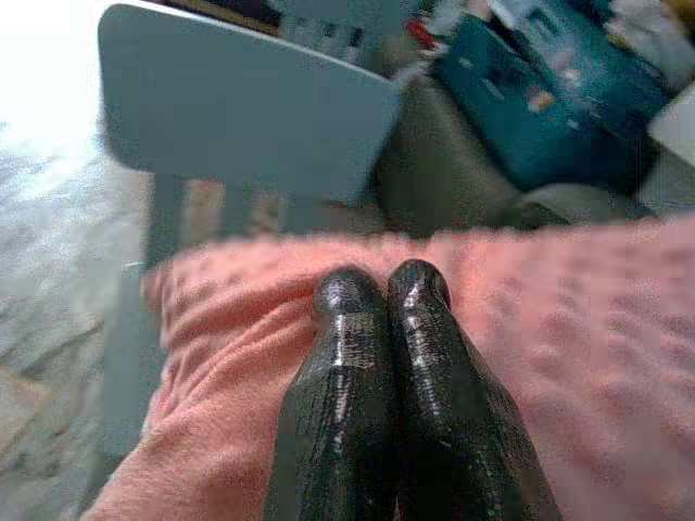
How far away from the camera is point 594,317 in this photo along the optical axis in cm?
12.3

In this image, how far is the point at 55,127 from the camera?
1200 mm

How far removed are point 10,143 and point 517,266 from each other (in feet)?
4.448

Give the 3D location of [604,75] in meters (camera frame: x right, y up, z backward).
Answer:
(0.471, 0.342, -0.828)

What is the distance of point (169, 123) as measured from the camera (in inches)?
20.86

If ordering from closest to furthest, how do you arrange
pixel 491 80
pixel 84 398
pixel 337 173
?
1. pixel 337 173
2. pixel 84 398
3. pixel 491 80

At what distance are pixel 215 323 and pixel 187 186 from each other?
1.675 feet

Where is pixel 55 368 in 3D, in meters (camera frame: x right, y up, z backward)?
(-0.556, -0.207, -0.822)

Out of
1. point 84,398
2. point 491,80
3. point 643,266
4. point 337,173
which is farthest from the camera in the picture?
point 491,80

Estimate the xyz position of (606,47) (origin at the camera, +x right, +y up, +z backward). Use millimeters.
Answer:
(499, 415, -870)

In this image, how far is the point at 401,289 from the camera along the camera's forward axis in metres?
0.090

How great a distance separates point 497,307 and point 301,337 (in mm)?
55

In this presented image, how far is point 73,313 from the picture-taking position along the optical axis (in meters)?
0.889

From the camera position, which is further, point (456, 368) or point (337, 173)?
point (337, 173)

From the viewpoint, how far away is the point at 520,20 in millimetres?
1027

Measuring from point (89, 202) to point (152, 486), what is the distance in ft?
3.866

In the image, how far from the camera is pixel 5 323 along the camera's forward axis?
0.835 meters

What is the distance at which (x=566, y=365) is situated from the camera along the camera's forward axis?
10.8 centimetres

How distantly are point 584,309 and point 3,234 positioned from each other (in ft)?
3.774

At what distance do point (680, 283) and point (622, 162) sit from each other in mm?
893

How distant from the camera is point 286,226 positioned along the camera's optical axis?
26.61 inches

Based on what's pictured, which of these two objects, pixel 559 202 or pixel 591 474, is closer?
pixel 591 474

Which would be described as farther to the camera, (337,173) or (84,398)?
(84,398)
